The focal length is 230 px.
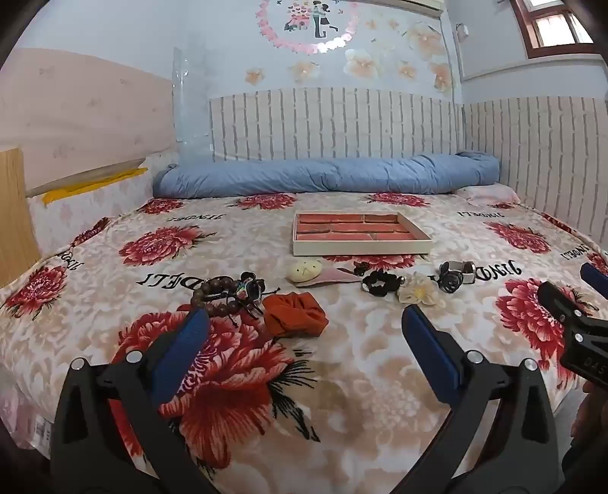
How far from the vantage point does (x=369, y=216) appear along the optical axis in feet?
2.34

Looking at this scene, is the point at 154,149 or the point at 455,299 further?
the point at 154,149

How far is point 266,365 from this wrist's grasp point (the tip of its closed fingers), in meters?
0.16

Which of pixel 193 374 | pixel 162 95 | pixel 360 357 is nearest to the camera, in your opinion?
pixel 193 374

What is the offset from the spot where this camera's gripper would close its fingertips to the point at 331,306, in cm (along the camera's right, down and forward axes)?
(4.3, 6.5, 22.4)

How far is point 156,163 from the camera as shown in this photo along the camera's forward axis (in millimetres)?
1117

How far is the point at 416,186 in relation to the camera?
3.509 feet

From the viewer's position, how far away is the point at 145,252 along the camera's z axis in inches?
21.01

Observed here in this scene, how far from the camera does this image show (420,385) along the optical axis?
7.56 inches

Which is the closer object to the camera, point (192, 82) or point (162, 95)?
point (162, 95)

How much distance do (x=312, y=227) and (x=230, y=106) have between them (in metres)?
1.20

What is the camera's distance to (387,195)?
1.06 m

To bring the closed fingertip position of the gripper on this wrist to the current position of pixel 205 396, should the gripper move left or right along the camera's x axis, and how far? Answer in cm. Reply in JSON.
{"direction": "left", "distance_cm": 10.1}

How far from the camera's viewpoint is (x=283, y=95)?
1303 millimetres

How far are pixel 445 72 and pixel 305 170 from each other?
138.1 cm

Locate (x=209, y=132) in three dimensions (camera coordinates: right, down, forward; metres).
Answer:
(-0.639, -0.746, 1.381)

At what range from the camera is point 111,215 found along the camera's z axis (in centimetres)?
77.8

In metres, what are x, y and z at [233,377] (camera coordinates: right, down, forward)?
(-0.076, 0.147, 0.217)

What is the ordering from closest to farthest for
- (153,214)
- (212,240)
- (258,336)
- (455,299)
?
(258,336) → (455,299) → (212,240) → (153,214)

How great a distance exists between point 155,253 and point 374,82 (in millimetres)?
1567

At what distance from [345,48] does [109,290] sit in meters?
1.75

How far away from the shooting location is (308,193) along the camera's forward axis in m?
1.11

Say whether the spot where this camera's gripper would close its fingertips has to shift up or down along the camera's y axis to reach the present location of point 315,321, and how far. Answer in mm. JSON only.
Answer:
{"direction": "down", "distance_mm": 54}

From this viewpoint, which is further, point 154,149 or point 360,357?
point 154,149

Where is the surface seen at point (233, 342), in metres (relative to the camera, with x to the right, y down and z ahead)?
(-0.088, 0.127, 0.268)

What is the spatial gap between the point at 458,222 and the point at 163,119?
1637 mm

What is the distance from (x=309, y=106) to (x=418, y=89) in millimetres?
801
